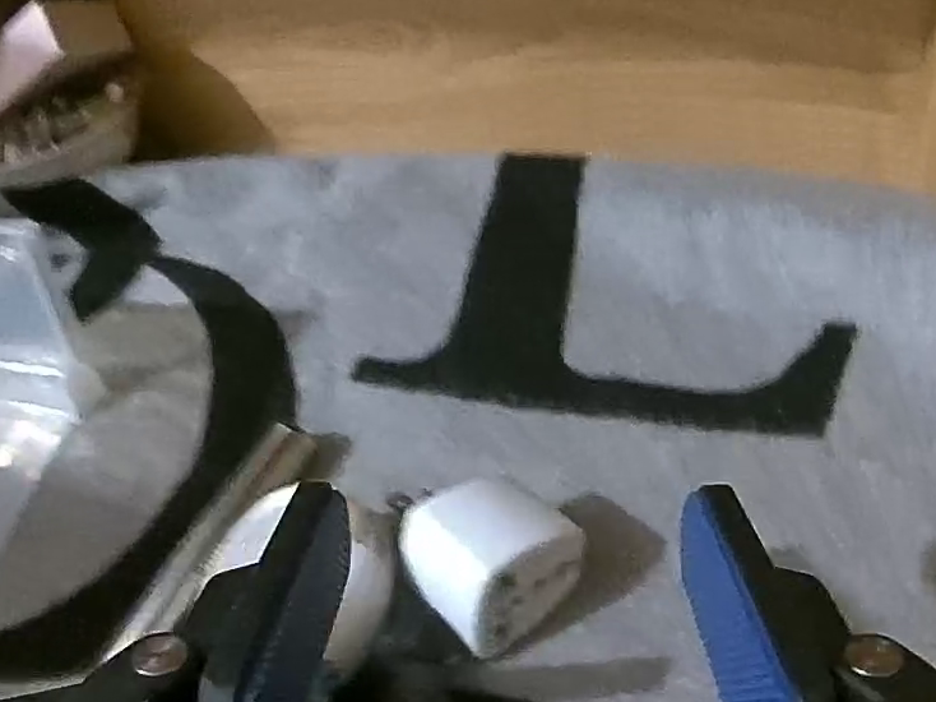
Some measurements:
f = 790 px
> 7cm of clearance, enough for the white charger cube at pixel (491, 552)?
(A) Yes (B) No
(A) Yes
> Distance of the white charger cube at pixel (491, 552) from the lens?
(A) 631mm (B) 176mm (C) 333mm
(B) 176mm
